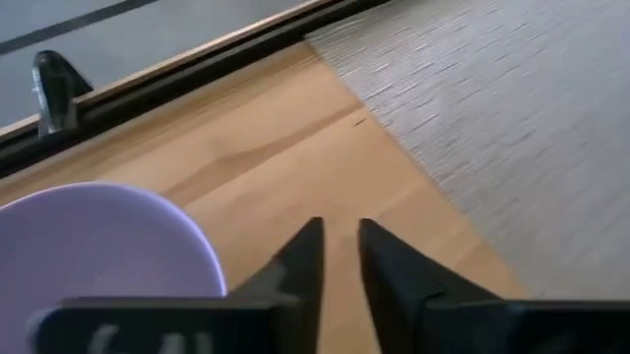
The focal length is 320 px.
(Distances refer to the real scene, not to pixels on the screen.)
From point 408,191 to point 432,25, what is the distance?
0.193 metres

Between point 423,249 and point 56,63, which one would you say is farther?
point 56,63

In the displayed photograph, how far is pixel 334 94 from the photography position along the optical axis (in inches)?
11.39

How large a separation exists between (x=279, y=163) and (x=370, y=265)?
18.0cm

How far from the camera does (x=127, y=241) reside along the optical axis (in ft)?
0.613

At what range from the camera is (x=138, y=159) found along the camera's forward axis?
0.836ft

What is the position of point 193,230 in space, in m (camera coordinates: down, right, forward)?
(0.026, -0.065, 0.167)

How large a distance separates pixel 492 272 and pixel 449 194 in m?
0.066

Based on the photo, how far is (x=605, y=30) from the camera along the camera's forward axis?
342 mm

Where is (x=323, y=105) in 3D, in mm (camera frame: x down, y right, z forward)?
(-67, 5, 284)

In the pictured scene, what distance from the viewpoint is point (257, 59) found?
0.300 meters

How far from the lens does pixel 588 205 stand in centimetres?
26.0

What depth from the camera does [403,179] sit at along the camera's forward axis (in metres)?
0.260

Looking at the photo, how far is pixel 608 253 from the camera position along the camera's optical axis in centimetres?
24.5

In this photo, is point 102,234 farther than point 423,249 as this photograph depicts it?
No

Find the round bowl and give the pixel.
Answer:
[99,241]

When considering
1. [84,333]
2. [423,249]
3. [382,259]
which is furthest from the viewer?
[423,249]

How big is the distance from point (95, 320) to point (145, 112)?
0.278m
